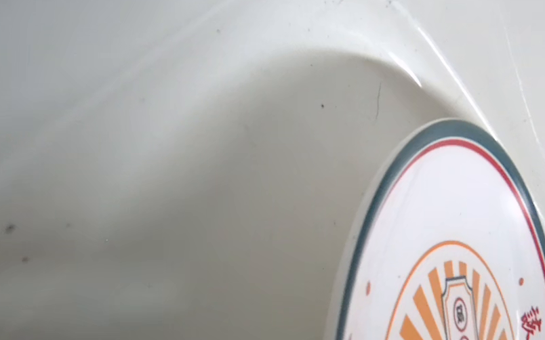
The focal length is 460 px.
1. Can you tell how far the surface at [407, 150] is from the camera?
13.8 centimeters
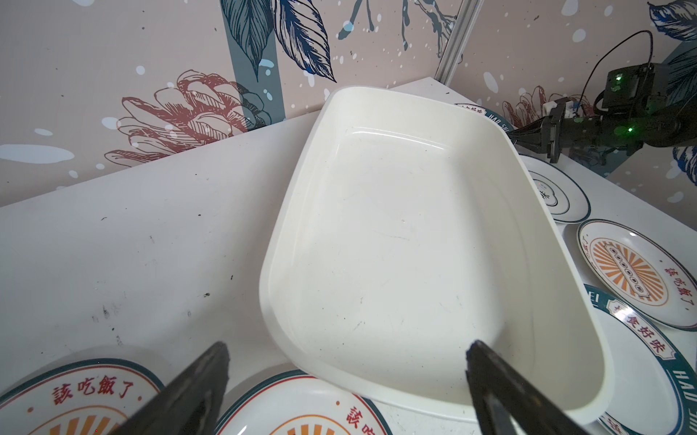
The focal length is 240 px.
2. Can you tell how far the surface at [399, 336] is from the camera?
27.7 centimeters
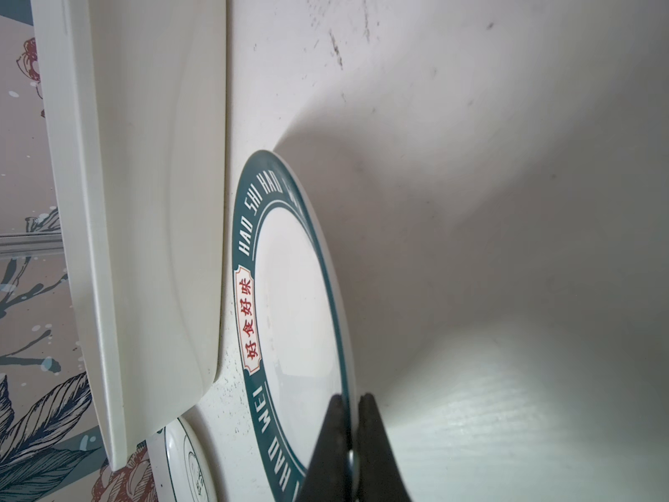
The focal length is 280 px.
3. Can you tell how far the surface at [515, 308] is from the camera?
9.3 centimeters
